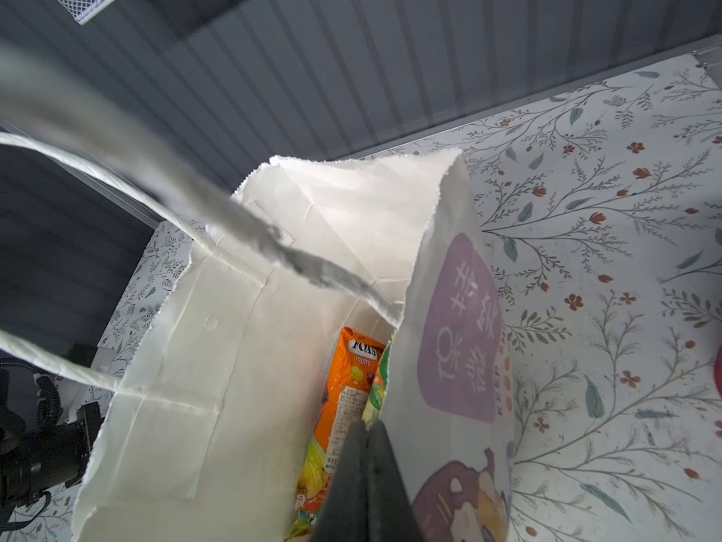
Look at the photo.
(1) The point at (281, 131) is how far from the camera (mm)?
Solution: 615 millimeters
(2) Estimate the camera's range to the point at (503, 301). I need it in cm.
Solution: 35.2 centimeters
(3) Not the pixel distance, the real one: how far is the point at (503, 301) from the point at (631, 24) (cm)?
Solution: 42.1 centimeters
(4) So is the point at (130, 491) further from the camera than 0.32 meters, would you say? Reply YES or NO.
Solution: NO
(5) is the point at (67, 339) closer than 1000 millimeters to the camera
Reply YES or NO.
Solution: YES
